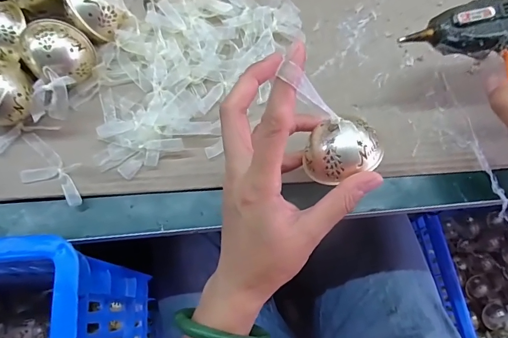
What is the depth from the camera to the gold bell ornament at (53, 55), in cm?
35.0
